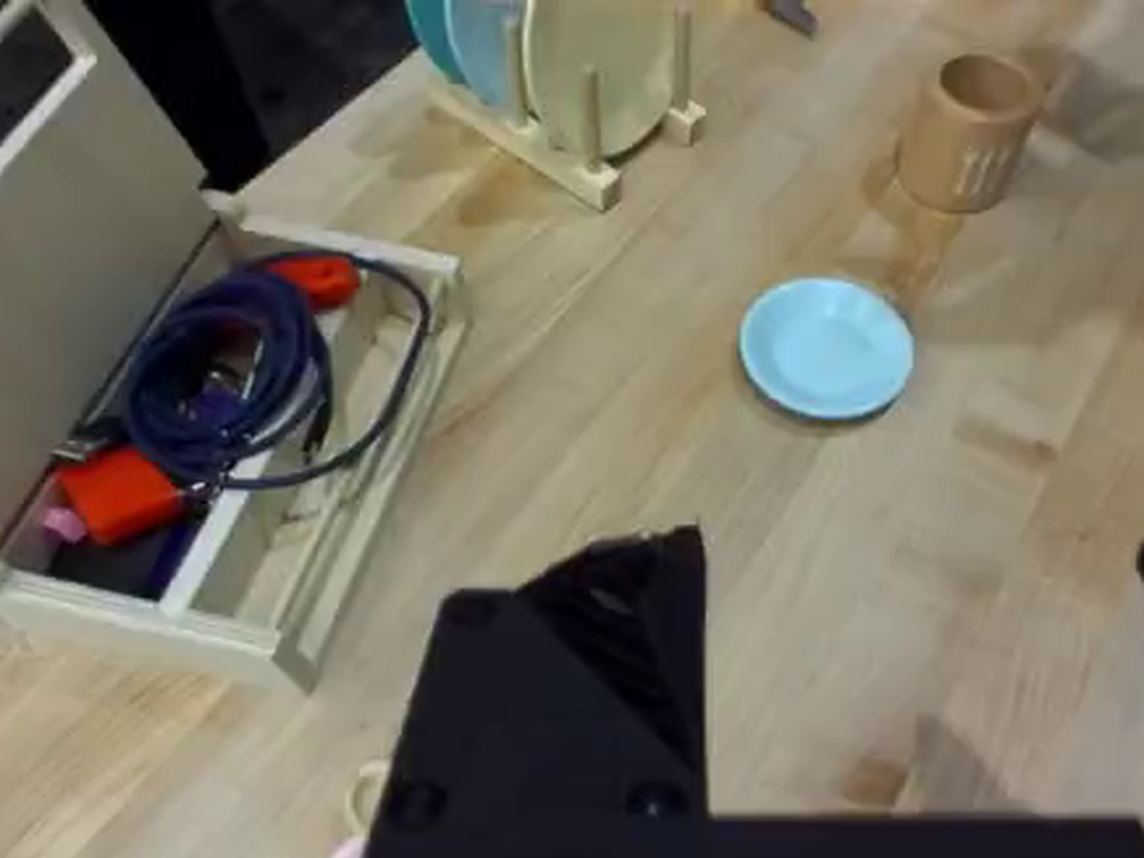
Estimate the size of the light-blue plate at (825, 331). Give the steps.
Physical span ≈ 7.8 cm
Opposite edges: (741, 348), (911, 348)
Span in the image = 911 − 741 = 170 px
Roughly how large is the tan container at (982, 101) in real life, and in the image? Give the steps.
Physical span ≈ 7.5 cm
Opposite edges: (934, 204), (1001, 62)
Span in the image = √((1001 − 934)² + (204 − 62)²) = 157 px
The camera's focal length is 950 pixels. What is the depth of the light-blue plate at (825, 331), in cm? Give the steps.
Distance = focal length × physical span / span in the image = 950 × 7.8 / 170 = 43.6 cm
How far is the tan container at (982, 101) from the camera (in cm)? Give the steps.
Distance = focal length × physical span / span in the image = 950 × 7.5 / 157 = 45.4 cm
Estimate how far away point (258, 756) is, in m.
0.34
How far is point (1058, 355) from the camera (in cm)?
45.4
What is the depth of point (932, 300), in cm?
46.7
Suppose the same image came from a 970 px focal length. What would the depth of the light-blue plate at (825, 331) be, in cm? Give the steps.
Distance = focal length × physical span / span in the image = 970 × 7.8 / 170 = 44.5 cm
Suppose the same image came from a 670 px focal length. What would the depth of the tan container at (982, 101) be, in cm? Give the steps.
Distance = focal length × physical span / span in the image = 670 × 7.5 / 157 = 32.0 cm
